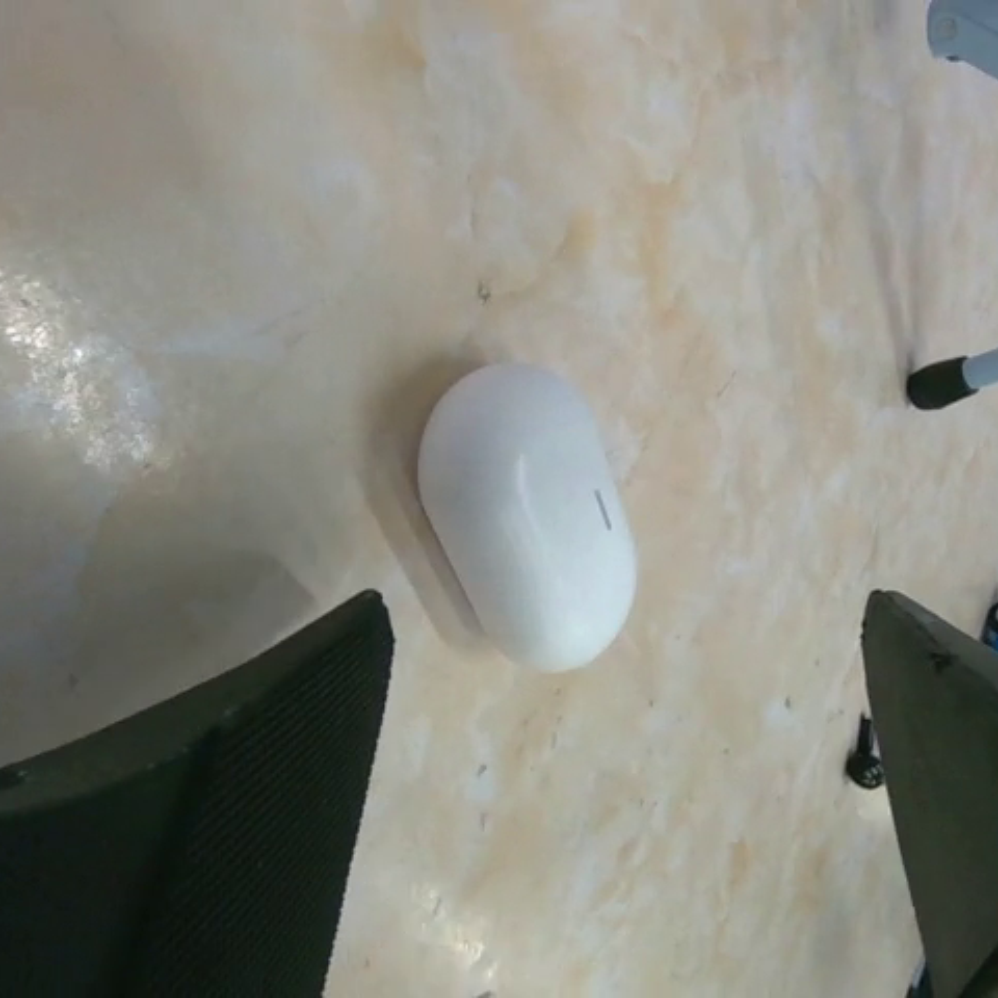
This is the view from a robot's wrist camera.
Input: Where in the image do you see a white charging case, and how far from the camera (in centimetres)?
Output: (527, 514), 16.3cm
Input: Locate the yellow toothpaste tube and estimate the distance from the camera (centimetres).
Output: No yellow toothpaste tube visible
